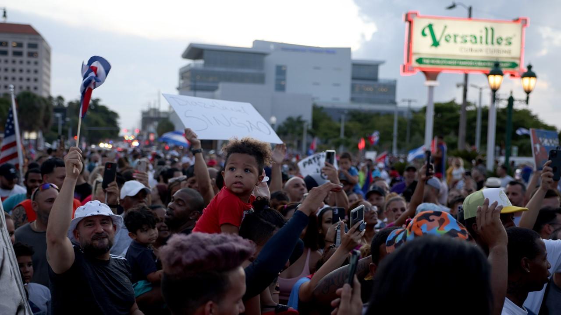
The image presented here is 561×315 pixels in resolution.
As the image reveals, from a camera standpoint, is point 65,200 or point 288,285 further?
point 288,285

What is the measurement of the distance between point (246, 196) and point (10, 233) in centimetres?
259

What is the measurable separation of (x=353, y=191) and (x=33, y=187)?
5235 mm

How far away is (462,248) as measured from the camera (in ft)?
5.97

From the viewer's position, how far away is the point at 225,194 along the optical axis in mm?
3490

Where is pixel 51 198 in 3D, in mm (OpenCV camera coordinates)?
(-2222, 398, 5340)

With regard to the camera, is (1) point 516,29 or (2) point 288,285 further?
(1) point 516,29

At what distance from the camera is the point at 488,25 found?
30.2 metres

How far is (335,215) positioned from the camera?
15.9 ft

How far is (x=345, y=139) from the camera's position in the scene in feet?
256

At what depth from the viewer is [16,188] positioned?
8.81m

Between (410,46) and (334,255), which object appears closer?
(334,255)

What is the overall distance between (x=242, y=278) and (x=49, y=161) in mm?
5221

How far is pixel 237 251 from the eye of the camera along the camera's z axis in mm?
2377

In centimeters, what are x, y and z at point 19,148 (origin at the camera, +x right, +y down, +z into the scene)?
(-514, -17, 1087)

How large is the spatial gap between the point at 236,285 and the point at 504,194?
91.4 inches

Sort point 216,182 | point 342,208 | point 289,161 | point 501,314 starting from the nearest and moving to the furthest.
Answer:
point 501,314
point 342,208
point 216,182
point 289,161

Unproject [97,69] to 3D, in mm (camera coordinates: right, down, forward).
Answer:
(-1547, -745, 4641)

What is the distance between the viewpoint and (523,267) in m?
3.46

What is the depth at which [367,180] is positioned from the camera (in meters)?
15.3

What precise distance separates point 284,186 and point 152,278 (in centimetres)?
381

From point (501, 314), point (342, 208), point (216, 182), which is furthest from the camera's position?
point (216, 182)

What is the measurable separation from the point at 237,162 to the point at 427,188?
17.3 ft
